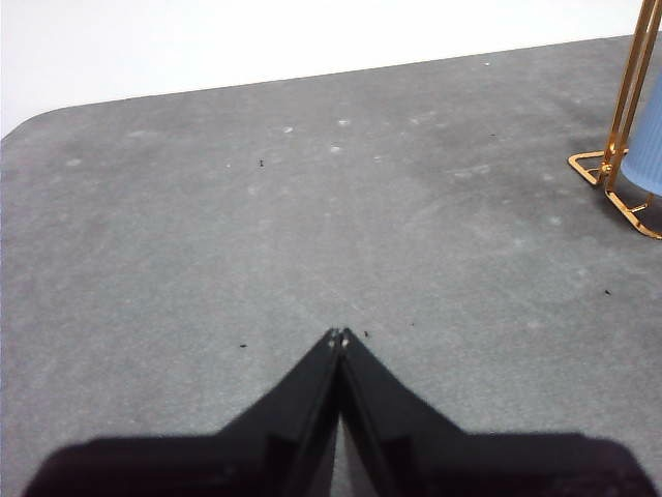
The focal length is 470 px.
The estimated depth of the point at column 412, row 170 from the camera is 16.8 in.
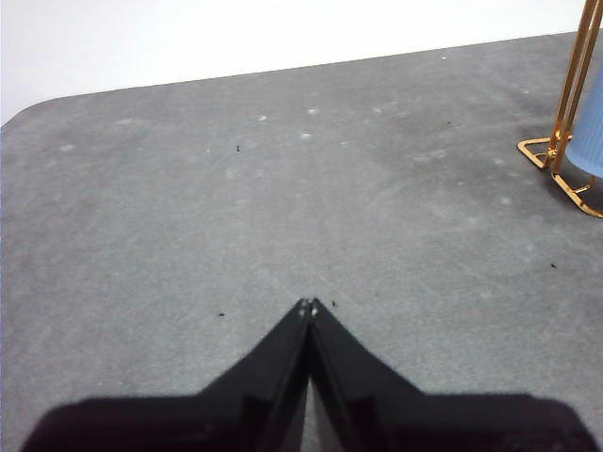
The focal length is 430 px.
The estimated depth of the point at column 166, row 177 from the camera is 17.1 in.
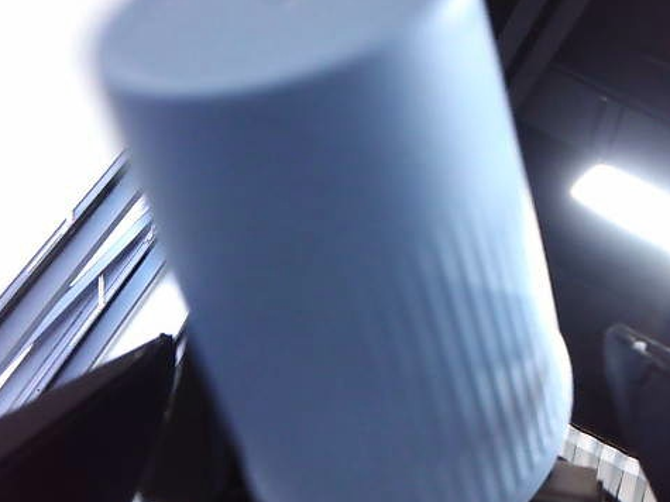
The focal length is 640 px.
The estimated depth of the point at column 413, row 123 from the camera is 3.5 in.
